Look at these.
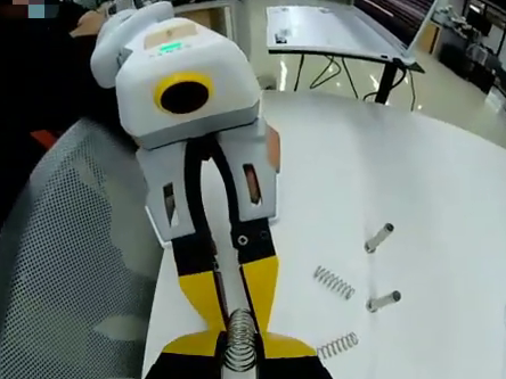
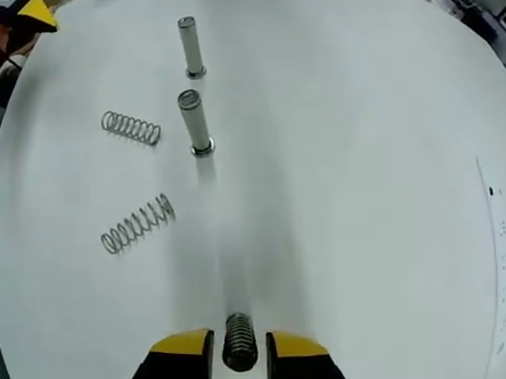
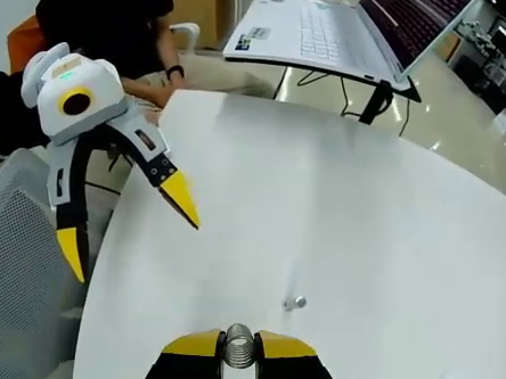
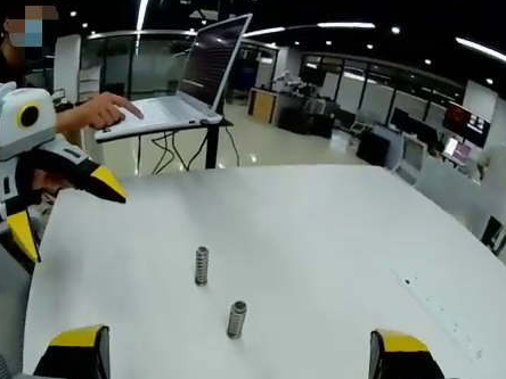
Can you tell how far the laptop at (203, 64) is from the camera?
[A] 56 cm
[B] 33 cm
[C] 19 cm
A
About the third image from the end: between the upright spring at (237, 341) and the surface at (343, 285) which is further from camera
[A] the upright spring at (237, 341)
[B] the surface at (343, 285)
B
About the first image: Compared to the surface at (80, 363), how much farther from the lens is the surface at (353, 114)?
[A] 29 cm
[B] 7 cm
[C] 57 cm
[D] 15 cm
A
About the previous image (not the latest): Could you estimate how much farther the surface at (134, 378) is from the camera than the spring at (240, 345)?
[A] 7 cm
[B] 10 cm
B
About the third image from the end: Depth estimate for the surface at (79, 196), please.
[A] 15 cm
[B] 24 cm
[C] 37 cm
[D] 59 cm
A
